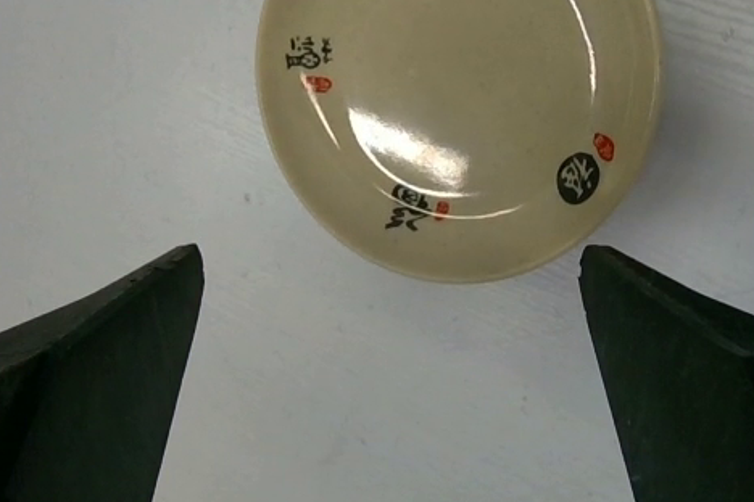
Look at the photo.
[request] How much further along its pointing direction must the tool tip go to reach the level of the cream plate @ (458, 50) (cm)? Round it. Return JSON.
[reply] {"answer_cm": 12}
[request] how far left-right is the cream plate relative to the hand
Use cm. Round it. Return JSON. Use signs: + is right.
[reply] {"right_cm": 3}
